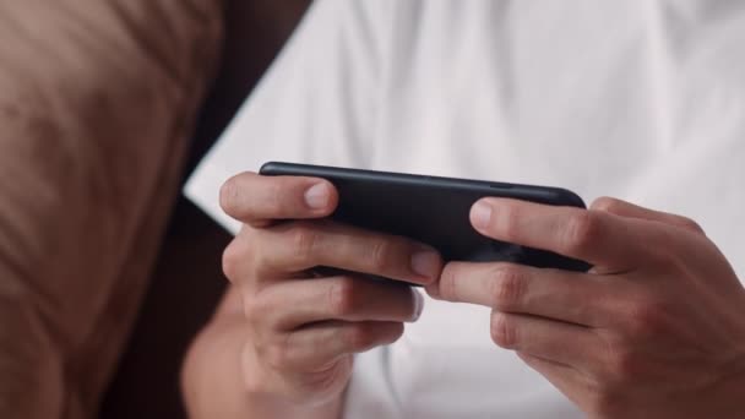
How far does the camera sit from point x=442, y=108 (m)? 0.733 m
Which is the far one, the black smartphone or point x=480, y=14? point x=480, y=14
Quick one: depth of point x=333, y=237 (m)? 0.547 m
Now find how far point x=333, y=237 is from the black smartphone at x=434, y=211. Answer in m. 0.051 m
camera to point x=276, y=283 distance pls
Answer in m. 0.587 m
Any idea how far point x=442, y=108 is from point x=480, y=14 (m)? 0.062 m
